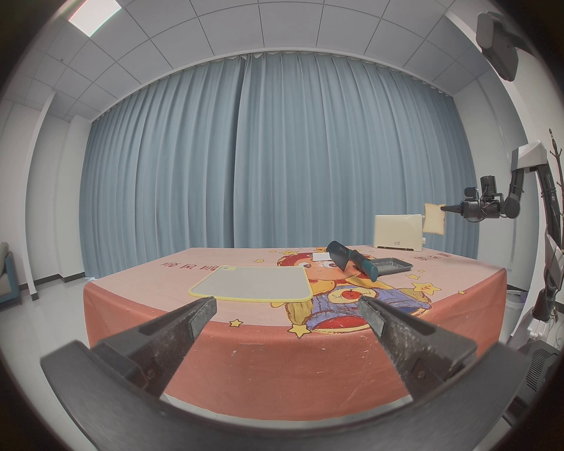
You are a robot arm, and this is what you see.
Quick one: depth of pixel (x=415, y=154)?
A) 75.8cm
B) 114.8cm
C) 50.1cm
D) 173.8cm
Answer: B
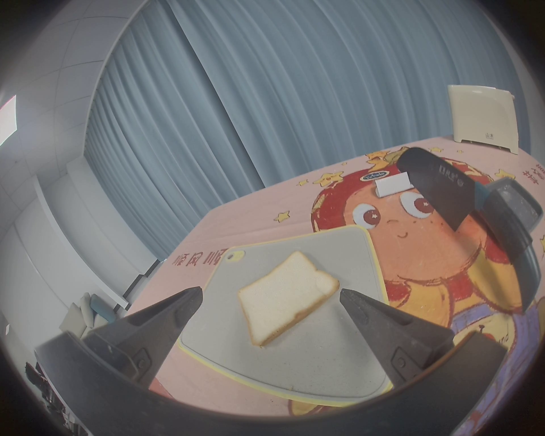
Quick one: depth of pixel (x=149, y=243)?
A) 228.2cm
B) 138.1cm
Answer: A
